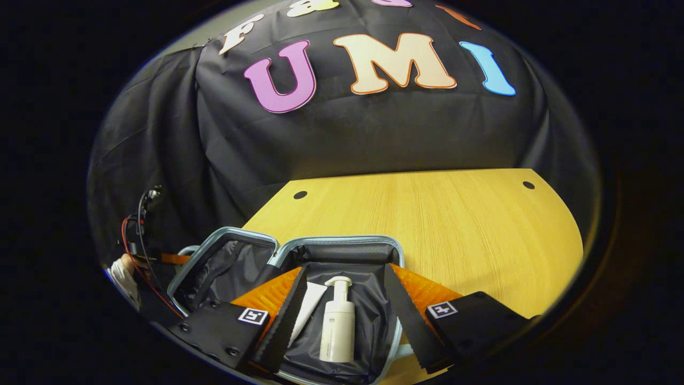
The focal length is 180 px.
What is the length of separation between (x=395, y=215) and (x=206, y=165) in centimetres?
88.6

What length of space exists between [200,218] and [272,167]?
477mm

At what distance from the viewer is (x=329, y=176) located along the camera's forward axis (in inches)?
27.60

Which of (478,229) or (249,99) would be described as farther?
(249,99)

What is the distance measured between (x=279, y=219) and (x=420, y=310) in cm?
53.7

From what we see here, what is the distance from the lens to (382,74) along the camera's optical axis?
16.02 inches

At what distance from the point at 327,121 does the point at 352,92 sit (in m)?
0.146

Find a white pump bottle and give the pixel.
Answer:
[337,326]

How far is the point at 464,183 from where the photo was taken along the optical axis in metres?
0.481

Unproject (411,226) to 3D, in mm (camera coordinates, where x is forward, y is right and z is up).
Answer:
(406, 178, -86)

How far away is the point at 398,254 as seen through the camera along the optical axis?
0.262 metres

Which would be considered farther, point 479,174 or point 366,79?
point 479,174

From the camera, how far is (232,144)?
646 millimetres

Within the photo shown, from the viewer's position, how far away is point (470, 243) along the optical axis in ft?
0.933

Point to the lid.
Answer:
(225,267)

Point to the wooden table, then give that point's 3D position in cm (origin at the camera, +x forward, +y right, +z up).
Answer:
(455, 224), at (35.2, 28.0, -7.8)

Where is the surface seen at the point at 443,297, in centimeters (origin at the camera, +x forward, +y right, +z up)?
(7.9, 6.7, -7.5)

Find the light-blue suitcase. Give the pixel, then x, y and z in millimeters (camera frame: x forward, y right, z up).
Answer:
(342, 241), at (311, 0, -95)

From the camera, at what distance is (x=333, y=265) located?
0.324 metres

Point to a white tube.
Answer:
(309,305)

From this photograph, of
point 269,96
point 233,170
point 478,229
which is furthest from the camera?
point 233,170

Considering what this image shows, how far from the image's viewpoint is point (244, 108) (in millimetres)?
537
